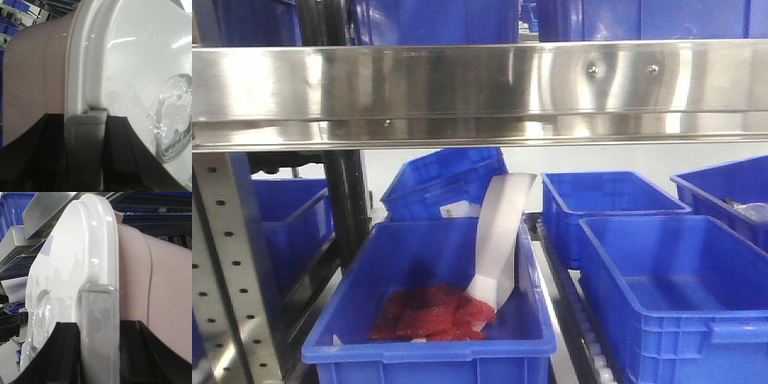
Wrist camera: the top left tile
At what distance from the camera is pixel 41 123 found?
9.5 cm

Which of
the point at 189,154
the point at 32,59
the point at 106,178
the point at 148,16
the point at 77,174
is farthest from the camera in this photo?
the point at 189,154

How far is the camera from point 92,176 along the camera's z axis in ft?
0.326

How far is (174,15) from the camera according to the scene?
0.171 metres

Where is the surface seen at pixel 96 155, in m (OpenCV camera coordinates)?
(0.000, 0.028, 0.097)

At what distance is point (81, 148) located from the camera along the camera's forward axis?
96mm

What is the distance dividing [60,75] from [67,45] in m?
0.029

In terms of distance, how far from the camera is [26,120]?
0.193 meters

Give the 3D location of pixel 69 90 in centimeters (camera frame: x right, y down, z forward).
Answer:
(-1.6, -0.3, 11.6)

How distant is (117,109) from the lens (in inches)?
5.22

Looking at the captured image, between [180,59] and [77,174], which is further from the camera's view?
[180,59]

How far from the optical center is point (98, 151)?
3.78 inches

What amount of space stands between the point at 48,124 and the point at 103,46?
0.154 feet

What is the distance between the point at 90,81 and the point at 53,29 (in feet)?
0.223

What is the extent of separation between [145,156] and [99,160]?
0.091ft

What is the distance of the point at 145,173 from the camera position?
6.7 centimetres

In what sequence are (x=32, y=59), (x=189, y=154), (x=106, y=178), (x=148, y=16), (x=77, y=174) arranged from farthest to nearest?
(x=189, y=154) > (x=32, y=59) > (x=148, y=16) > (x=77, y=174) > (x=106, y=178)

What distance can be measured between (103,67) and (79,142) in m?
0.042

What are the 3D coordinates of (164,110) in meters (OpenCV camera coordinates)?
(0.065, 0.014, 0.196)

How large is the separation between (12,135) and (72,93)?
5.57 inches

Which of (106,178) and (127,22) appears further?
(127,22)

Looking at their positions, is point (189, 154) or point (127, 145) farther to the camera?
point (189, 154)

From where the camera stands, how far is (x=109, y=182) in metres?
0.069
